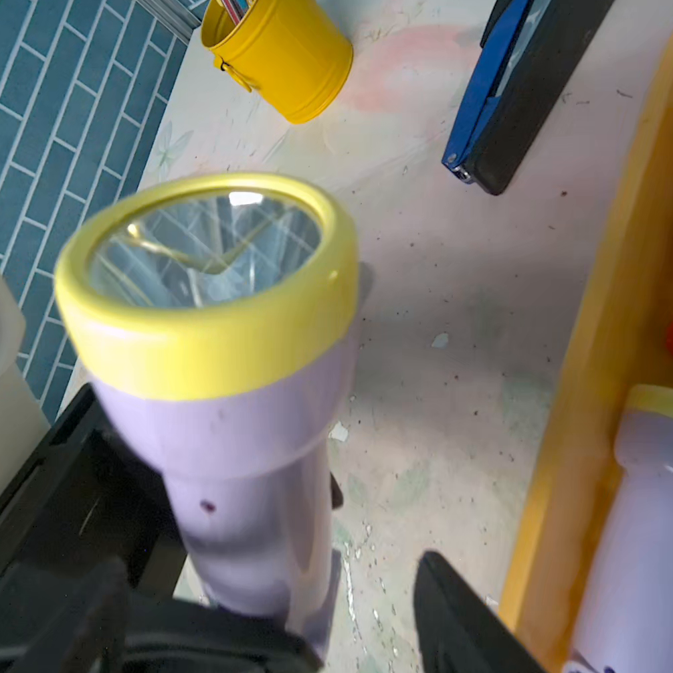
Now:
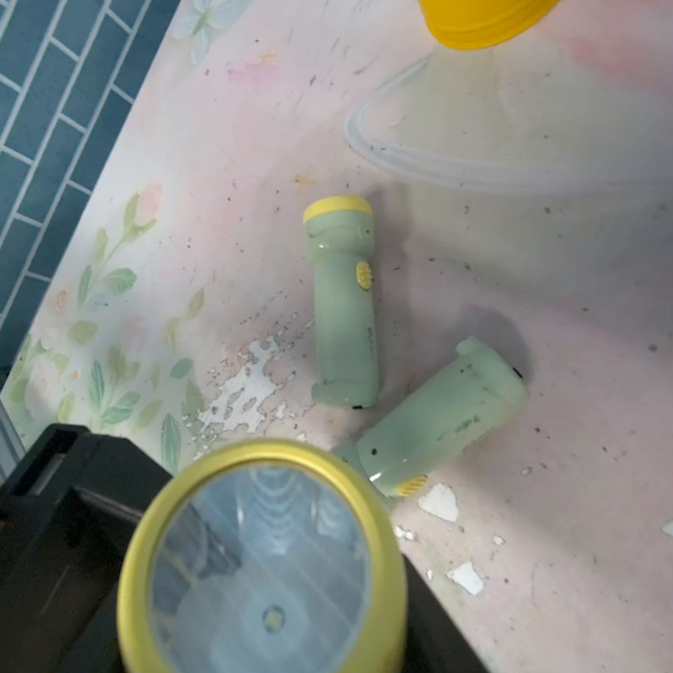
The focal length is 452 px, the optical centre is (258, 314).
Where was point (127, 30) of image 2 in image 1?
[119, 177]
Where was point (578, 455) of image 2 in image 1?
[386, 324]
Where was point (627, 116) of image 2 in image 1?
[384, 128]
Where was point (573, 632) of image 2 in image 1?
[399, 436]
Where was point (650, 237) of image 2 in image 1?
[403, 186]
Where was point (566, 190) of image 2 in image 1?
[361, 177]
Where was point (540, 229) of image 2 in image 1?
[352, 203]
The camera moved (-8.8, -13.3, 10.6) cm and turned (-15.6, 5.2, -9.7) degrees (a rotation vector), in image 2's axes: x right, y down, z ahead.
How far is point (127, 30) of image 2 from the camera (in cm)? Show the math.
In image 1: (119, 177)
Lens distortion: small, but non-square pixels can throw off triangulation
Depth by eye ≈ 55.5 cm
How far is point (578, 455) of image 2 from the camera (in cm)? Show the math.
In image 1: (386, 324)
Lens distortion: small, but non-square pixels can throw off triangulation
Depth by eye ≈ 22.0 cm
